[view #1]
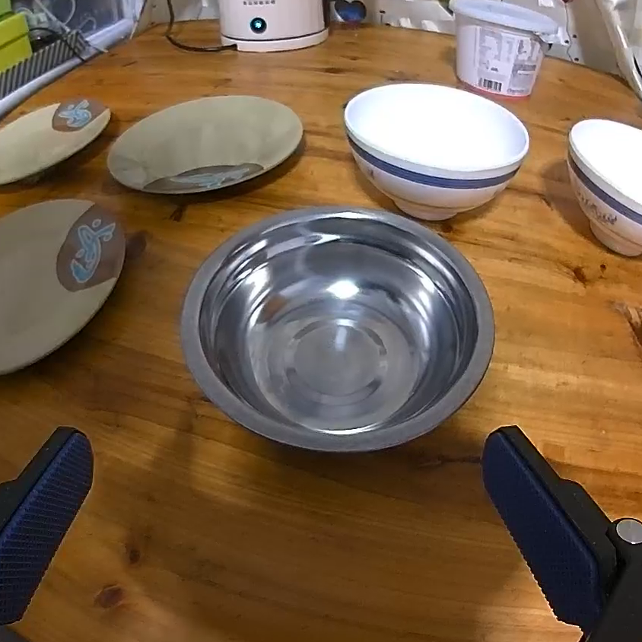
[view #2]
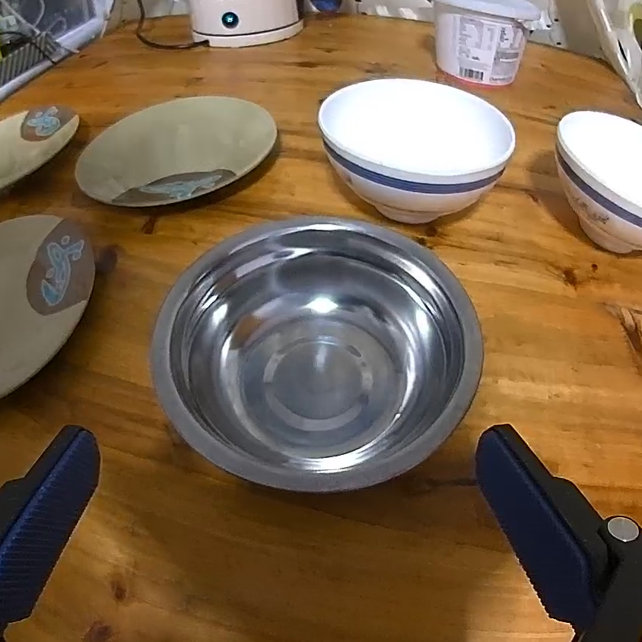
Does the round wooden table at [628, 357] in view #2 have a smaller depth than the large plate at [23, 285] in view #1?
Yes.
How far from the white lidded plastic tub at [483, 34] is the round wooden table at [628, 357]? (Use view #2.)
Approx. 32.2 cm.
